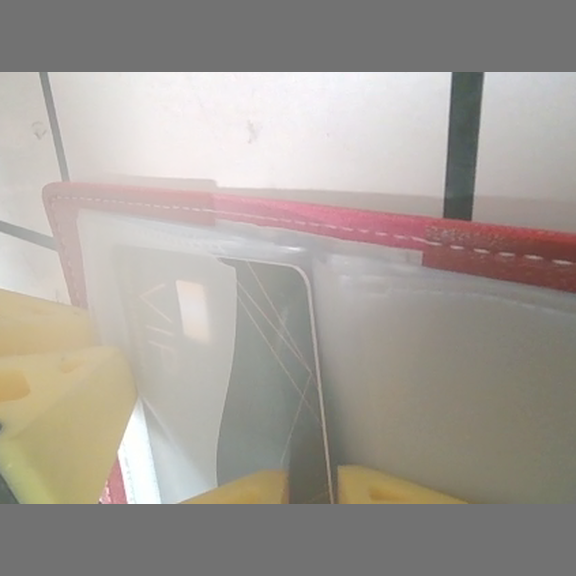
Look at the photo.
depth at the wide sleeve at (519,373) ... 0.067 m.
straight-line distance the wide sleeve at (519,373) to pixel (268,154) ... 0.049 m.
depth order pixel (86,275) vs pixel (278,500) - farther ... Pixel (86,275).
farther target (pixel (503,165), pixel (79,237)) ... Pixel (79,237).
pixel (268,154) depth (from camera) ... 0.086 m.
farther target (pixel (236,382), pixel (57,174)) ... Pixel (57,174).
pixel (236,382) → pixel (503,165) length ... 0.060 m.
